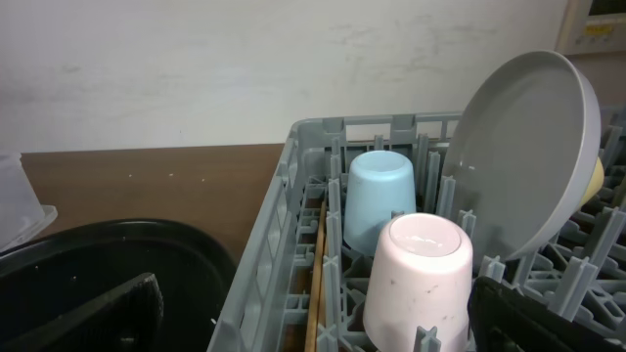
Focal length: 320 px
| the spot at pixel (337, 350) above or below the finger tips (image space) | below |
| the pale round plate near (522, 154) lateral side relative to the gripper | right |
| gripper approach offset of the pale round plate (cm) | 17.3 |
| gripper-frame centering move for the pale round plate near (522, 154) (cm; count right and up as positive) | (17.4, -2.2) |
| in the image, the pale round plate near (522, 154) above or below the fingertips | above |
